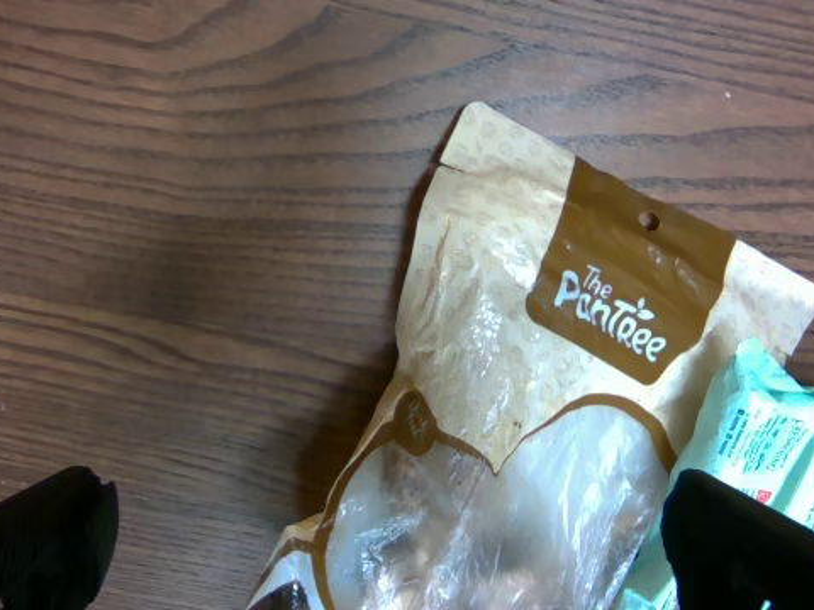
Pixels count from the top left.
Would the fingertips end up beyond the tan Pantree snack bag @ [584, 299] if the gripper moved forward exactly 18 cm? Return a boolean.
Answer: True
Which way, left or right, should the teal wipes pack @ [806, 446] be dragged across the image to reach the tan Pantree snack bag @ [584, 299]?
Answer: Left
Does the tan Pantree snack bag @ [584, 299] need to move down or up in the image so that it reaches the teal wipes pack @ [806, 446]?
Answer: Down
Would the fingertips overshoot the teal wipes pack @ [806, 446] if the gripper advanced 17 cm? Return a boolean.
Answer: True
